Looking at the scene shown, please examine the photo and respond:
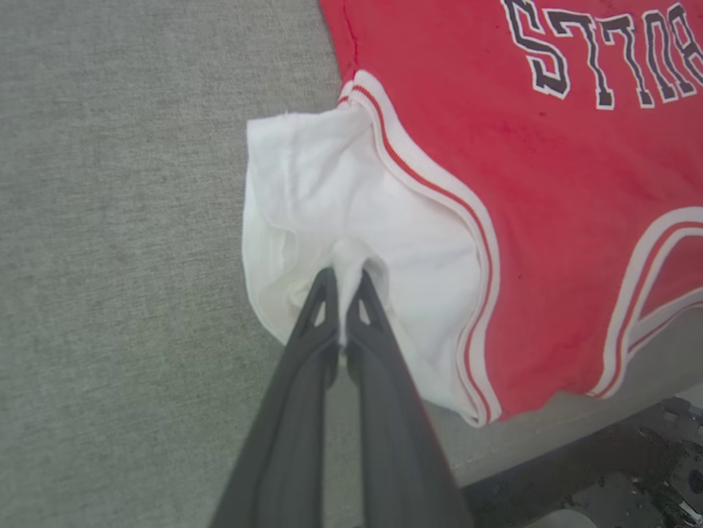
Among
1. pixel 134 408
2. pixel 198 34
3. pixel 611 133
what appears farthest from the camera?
pixel 611 133

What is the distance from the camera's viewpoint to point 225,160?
146 mm

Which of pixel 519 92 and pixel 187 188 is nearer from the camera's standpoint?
pixel 187 188

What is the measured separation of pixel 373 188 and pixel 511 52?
0.11m

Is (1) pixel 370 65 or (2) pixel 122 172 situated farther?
(1) pixel 370 65

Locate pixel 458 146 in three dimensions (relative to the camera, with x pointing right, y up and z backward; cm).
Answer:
(5.0, 5.5, -16.5)

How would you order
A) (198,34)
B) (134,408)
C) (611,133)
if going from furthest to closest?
(611,133) → (198,34) → (134,408)

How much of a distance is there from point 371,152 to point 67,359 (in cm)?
14.0

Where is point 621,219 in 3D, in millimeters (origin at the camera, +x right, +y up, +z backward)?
(134, 22, -172)

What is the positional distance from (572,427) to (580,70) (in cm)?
18.4

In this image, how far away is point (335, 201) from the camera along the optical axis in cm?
14.1

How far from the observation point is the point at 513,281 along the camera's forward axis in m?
0.16

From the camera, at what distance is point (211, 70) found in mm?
152

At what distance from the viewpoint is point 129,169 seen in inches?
5.41

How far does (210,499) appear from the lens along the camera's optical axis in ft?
0.44

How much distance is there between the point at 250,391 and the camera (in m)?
0.14

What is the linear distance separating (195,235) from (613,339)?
0.617ft

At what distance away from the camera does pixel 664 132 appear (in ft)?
0.62

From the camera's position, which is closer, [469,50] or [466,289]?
[466,289]

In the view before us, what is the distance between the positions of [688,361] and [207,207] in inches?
10.04

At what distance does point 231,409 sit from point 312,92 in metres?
0.14

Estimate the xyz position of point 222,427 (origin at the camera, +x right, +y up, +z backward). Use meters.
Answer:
(-0.049, -0.061, -0.135)

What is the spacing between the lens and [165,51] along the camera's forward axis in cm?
15.0
